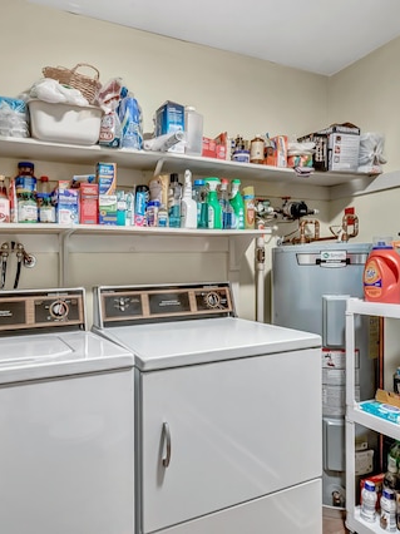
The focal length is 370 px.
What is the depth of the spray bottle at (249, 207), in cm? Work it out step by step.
Opposite edges: (248, 186), (251, 228)
Real size ≈ 23.0 cm
Size in the image = √((251 − 248)² + (228 − 186)²) = 42 px
Depth = focal length × real size ÷ size in the image = 370 × 23.0 ÷ 42 = 202.6 cm
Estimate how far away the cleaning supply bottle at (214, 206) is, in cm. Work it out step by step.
Opposite edges: (213, 177), (215, 229)
Real size ≈ 26.2 cm
Size in the image = √((215 − 213)² + (229 − 177)²) = 52 px
Depth = focal length × real size ÷ size in the image = 370 × 26.2 ÷ 52 = 186.4 cm
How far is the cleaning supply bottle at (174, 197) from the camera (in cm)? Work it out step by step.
Opposite edges: (176, 173), (174, 228)
Real size ≈ 27.3 cm
Size in the image = √((176 − 174)² + (228 − 173)²) = 55 px
Depth = focal length × real size ÷ size in the image = 370 × 27.3 ÷ 55 = 183.7 cm
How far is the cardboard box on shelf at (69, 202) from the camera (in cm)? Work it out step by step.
Opposite edges: (67, 181), (67, 225)
Real size ≈ 19.0 cm
Size in the image = 225 − 181 = 44 px
Depth = focal length × real size ÷ size in the image = 370 × 19.0 ÷ 44 = 159.8 cm
